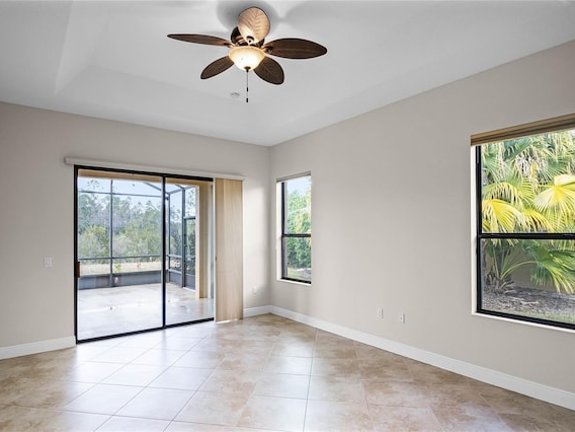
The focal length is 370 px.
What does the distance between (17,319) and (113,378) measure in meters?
1.53

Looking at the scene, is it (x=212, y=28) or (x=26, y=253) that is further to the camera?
(x=26, y=253)

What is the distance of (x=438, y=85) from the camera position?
149 inches

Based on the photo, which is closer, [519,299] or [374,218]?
[519,299]

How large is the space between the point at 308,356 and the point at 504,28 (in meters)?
3.52

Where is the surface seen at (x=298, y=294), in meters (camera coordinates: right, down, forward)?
(0.16, 1.20, 5.60)

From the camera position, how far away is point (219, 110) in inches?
195

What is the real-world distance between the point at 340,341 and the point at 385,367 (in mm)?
926

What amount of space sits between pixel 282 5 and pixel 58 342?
170 inches

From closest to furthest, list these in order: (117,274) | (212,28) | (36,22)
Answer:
(36,22) → (212,28) → (117,274)

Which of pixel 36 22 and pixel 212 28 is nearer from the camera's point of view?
pixel 36 22

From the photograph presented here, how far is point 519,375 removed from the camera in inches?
125

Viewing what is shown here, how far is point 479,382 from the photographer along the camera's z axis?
337 centimetres

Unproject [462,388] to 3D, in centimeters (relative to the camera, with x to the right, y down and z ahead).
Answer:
(153, 152, 324)

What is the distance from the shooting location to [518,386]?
3.16 metres

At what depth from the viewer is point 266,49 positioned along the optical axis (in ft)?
9.50

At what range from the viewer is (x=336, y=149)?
16.4 ft

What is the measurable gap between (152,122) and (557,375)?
199 inches

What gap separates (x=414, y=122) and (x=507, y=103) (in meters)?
0.94

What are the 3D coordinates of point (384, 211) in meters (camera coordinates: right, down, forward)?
(1.14, -0.05, 4.35)

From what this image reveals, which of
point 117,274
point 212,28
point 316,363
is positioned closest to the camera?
point 212,28

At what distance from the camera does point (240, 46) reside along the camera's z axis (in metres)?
2.88

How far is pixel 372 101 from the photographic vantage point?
424 centimetres
